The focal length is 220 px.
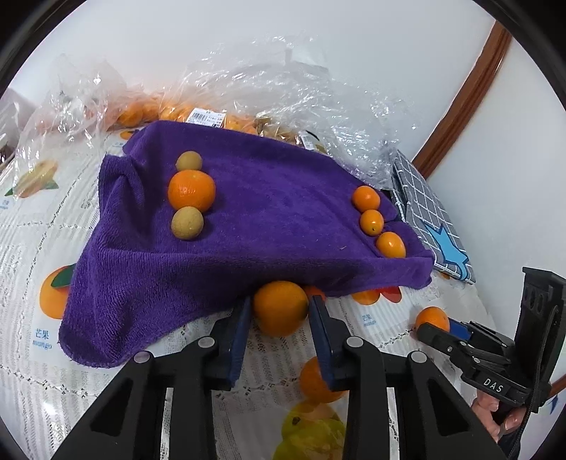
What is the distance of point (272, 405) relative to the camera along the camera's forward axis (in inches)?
3.97

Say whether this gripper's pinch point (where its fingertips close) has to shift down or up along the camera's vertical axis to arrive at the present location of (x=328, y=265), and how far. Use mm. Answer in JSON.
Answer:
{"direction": "up", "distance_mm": 21}

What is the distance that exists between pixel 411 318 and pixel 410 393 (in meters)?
0.180

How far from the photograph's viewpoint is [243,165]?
0.263 meters

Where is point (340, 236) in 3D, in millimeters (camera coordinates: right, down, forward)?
(67, -10, 234)

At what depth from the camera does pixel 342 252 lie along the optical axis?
0.218 metres

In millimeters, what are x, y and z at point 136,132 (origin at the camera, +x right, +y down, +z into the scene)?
(-201, -160, 226)

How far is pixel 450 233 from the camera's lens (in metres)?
0.397

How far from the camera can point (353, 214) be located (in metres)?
0.283

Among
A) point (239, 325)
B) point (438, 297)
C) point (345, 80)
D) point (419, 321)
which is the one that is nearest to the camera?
point (239, 325)

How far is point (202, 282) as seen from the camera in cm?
11.1

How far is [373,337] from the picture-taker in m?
0.163

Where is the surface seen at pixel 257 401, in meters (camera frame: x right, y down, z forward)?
(-0.012, 0.088, 0.099)

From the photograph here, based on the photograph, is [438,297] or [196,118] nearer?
[438,297]

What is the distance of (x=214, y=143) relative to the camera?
9.47 inches

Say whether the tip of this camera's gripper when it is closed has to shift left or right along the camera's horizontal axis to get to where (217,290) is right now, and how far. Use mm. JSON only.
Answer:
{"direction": "left", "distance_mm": 35}

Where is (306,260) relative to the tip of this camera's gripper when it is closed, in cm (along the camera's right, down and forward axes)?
(1.7, -2.5, 0.7)

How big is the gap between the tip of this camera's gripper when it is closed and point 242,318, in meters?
0.038

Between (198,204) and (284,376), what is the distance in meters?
0.136

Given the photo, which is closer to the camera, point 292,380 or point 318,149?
point 292,380

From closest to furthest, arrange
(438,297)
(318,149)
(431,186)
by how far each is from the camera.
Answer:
(438,297)
(318,149)
(431,186)

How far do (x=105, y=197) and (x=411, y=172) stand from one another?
559 millimetres

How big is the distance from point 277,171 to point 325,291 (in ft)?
0.610

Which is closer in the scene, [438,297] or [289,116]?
[438,297]

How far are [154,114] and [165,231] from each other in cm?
26.2

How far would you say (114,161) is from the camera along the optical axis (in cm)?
11.2

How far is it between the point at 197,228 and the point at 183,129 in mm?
158
